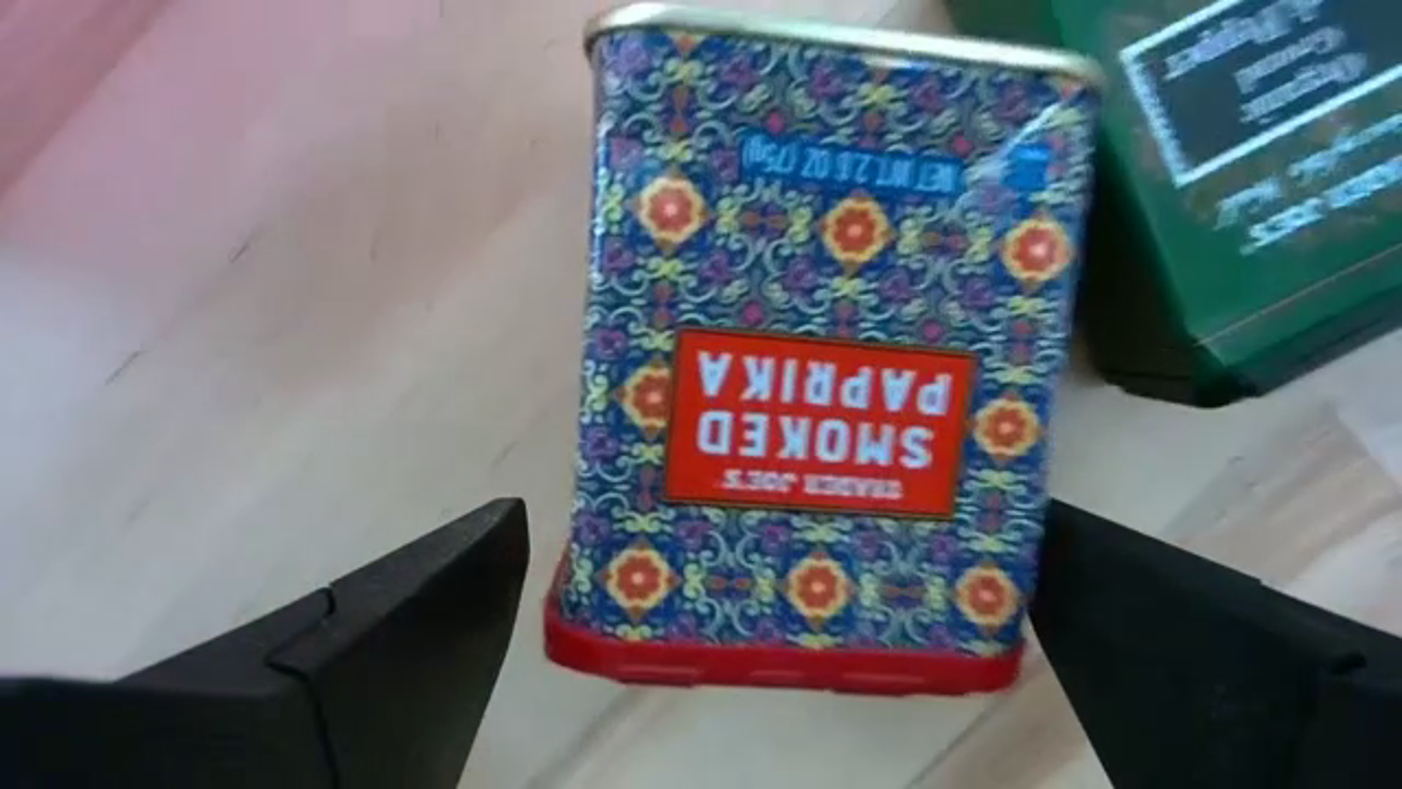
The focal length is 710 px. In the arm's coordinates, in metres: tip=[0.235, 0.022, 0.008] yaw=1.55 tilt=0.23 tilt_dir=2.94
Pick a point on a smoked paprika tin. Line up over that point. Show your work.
Smoked paprika tin: at (811, 349)
Where the gripper would land: (772, 524)
Gap right in the picture ≈ 0.001 m
Gap up in the picture ≈ 0.029 m
Picture right, in the arm's axes = (cos(yaw), sin(yaw)) = (cos(1.55), sin(1.55)) = (0.021, 1.000)
Picture up, in the arm's axes = (-sin(yaw), cos(yaw)) = (-1.000, 0.021)
Move = gap right × picture right + gap up × picture up = 0.001 × (0.021, 1.000) + 0.029 × (-1.000, 0.021) = (-0.029, 0.002) m
New position = tip + move = (0.235, 0.022) + (-0.029, 0.002) = (0.206, 0.024) m
Distance to move = √((-0.029)² + 0.002²) = 0.029 m
Lined up already (within 0.02 m)? 0.029 ≥ 0.02, so no
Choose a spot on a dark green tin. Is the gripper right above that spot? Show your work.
Dark green tin: at (1238, 198)
Where the gripper would land: (772, 524)
Gap right in the picture ≈ 0.065 m
Gap up in the picture ≈ 0.048 m
Picture right, in the arm's axes = (cos(yaw), sin(yaw)) = (cos(1.55), sin(1.55)) = (0.021, 1.000)
Picture up, in the arm's axes = (-sin(yaw), cos(yaw)) = (-1.000, 0.021)
Move = gap right × picture right + gap up × picture up = 0.065 × (0.021, 1.000) + 0.048 × (-1.000, 0.021) = (-0.047, 0.066) m
New position = tip + move = (0.235, 0.022) + (-0.047, 0.066) = (0.188, 0.088) m
Distance to move = √((-0.047)² + 0.066²) = 0.081 m
Lined up (within 0.02 m)? 0.081 ≥ 0.02, so no
